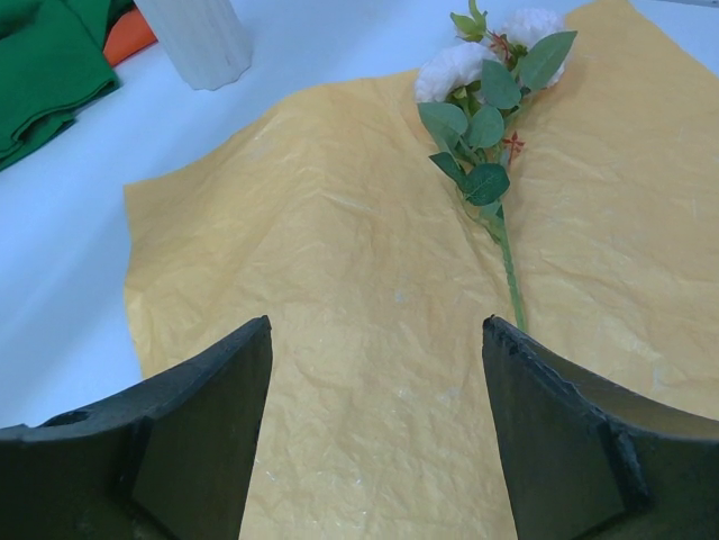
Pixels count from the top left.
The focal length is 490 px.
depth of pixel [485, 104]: 38.1 cm
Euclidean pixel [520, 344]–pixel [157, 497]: 8.1 cm
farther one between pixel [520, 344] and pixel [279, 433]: Pixel [279, 433]
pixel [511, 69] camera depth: 38.9 cm
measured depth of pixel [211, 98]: 51.6 cm
